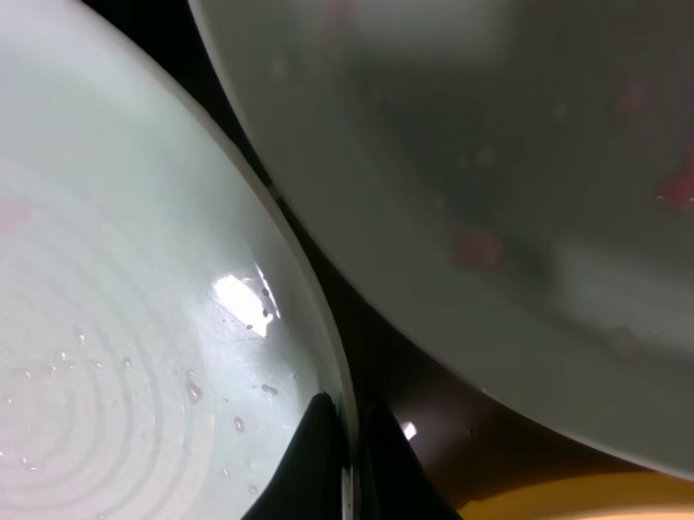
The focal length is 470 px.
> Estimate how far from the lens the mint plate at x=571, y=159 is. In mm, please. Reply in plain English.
Somewhere near 83 mm.
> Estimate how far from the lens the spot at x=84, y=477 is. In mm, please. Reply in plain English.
Somewhere near 117 mm.
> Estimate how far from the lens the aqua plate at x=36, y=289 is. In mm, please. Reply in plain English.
Somewhere near 104 mm.
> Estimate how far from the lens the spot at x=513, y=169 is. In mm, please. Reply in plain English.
Somewhere near 85 mm.
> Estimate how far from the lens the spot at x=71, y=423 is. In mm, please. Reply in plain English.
Somewhere near 113 mm.
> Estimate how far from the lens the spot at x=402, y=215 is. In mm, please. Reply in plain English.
Somewhere near 88 mm.
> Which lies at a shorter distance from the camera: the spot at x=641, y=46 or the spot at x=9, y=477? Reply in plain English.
the spot at x=641, y=46
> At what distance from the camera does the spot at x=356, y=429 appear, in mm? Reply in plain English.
About 91 mm from the camera.
